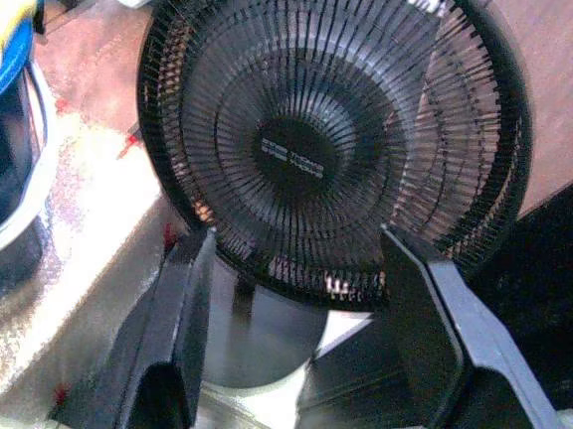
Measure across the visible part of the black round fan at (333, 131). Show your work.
Physical size ≈ 34.0 cm
Edge pixels: (142, 131), (530, 131)
Size in the image = 530 − 142 = 388 px
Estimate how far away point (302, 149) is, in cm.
34.2
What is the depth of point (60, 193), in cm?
56.6
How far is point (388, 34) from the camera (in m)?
0.269
